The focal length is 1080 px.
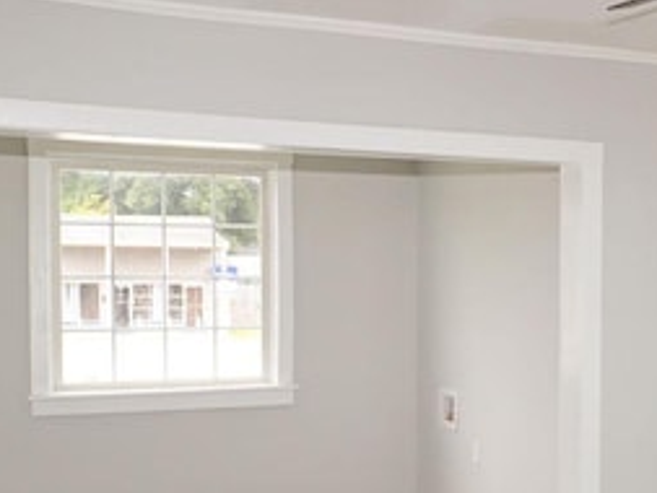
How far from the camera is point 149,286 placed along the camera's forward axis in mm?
6077

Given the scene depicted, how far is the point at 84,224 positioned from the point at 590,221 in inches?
115

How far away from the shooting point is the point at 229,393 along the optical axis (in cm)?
604

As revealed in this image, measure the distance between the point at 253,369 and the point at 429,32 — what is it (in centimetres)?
284

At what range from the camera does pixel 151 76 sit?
12.0 feet

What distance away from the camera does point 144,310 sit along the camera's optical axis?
6061 mm

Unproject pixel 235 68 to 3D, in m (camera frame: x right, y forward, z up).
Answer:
(-0.30, 3.74, 0.59)

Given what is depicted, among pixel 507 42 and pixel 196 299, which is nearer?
pixel 507 42

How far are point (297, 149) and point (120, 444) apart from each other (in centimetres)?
261

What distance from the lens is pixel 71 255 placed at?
19.5 feet

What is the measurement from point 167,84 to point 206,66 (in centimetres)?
15

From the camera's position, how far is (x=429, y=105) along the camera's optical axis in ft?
13.1

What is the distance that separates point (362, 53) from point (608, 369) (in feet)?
5.13

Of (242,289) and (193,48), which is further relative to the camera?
(242,289)

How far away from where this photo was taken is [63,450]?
575 centimetres

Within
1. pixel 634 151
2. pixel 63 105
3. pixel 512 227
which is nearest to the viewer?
pixel 63 105

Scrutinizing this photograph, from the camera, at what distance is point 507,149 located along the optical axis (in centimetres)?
409

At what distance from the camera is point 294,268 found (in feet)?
20.4

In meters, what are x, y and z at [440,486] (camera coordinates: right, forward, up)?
(0.64, 6.06, -1.38)

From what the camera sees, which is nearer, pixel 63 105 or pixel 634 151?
pixel 63 105

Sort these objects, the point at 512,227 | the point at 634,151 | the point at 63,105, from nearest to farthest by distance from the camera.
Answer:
the point at 63,105, the point at 634,151, the point at 512,227

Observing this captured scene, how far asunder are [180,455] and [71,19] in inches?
118

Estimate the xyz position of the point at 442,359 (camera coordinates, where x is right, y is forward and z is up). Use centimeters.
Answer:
(65, 605, -64)
